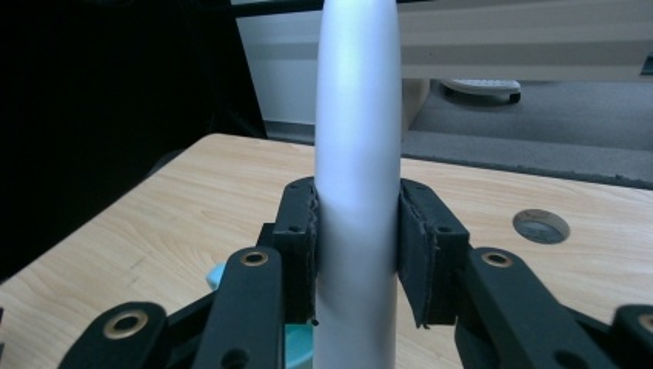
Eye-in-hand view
If I'm looking through this camera, how far away is the smooth white shaft seen at x=358, y=191?
1. 4 centimeters
2. 9 centimeters
3. 18 centimeters
2. 9 centimeters
From where this photo was taken, how far away is the spot at x=111, y=60?
1. 1101 centimeters
2. 504 centimeters
3. 105 centimeters
4. 230 centimeters
3. 105 centimeters
Of the two, the spot at x=196, y=182 and the spot at x=455, y=83, which is closest to the camera?
1. the spot at x=455, y=83
2. the spot at x=196, y=182
2. the spot at x=196, y=182
How far from the camera would you say the spot at x=444, y=114 is?
1. 272 centimeters
2. 172 centimeters
3. 432 centimeters
2. 172 centimeters
please estimate depth for the spot at x=475, y=283
1. 14 centimeters
2. 7 centimeters
2. 7 centimeters
